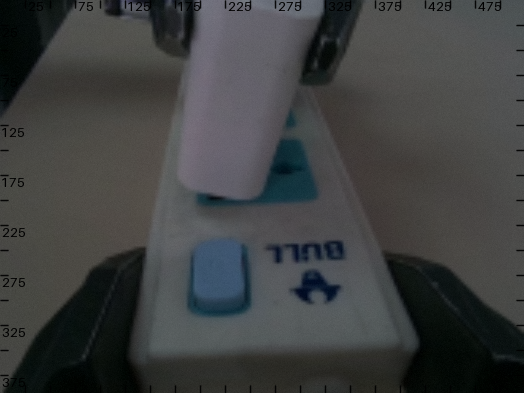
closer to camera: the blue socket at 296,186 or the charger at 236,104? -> charger
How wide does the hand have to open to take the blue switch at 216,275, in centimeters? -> 1.2
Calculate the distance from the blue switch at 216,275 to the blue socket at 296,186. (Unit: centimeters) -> 3.8
